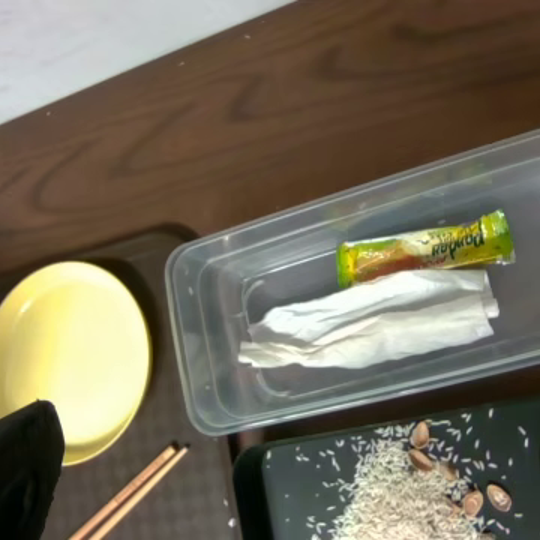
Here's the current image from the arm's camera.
**Measure the width of the white napkin from the image.**
6.2 cm

**Length of the white napkin (longest side)?**
19.4 cm

**Where along the depth axis is the chopstick at pixel x=152, y=474, counting from the camera?**
42.5 cm

**Estimate depth: the yellow-green wrapper.**
36.4 cm

